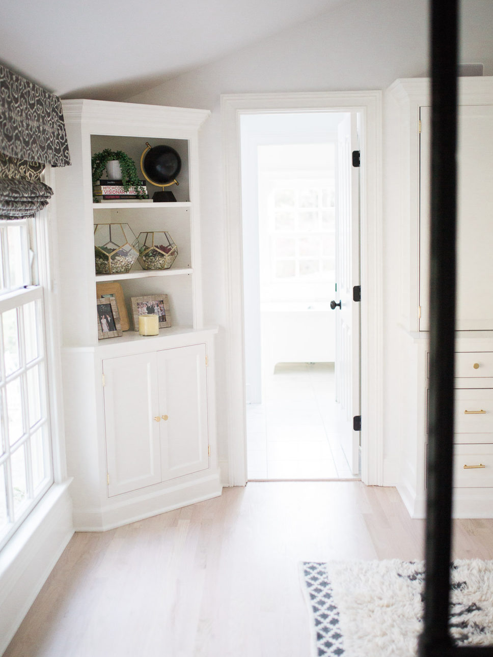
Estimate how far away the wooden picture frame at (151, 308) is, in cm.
372.1
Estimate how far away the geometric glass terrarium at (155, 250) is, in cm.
362.3
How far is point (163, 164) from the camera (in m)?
3.564
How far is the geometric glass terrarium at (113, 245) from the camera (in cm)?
351.6
